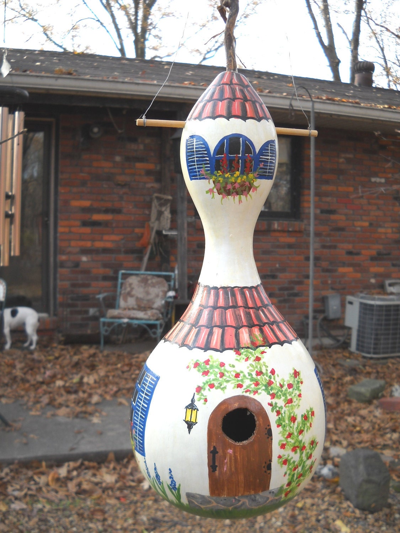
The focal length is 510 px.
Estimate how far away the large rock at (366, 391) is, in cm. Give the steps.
Edge pixels: (347, 390), (383, 390)
Actual span: about 35.9 cm
Span in the image = 383 - 347 = 36 px
Distance from the camera = focal length * actual span / span in the image = 510 * 35.9 / 36 = 508.6 cm
